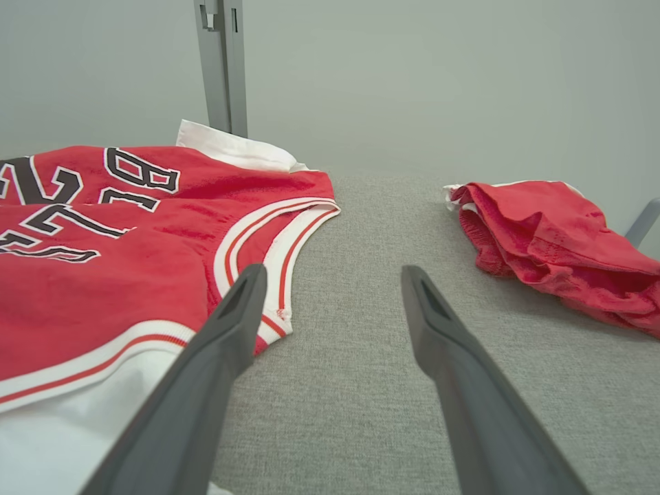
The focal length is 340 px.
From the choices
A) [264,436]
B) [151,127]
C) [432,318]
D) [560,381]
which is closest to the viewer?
[432,318]

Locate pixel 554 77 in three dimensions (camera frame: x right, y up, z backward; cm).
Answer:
(41.8, 31.7, -62.7)

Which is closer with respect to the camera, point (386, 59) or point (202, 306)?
point (202, 306)

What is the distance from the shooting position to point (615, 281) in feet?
0.750

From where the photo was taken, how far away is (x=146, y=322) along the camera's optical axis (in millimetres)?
150

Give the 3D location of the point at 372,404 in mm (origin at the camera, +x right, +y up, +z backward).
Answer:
(22, -82, -178)

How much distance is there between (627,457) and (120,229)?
0.337 meters

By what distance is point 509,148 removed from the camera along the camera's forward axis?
2.335ft

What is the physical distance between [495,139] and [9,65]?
0.962m

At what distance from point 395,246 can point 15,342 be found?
0.252m

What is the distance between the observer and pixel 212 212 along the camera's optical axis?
270mm

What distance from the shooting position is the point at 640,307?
21.9 centimetres

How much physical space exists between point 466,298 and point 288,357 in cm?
13.6

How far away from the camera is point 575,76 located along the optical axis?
0.626 metres

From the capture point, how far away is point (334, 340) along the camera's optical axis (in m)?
0.204

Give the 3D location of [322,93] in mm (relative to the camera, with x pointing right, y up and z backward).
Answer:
(-15, 294, -641)

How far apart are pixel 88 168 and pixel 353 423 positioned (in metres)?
0.276

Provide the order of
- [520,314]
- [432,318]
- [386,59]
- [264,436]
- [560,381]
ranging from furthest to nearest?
[386,59] → [520,314] → [560,381] → [264,436] → [432,318]

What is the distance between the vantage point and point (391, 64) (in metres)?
0.612

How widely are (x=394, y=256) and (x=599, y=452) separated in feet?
0.548

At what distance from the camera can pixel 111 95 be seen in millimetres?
635

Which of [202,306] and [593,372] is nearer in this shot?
[202,306]
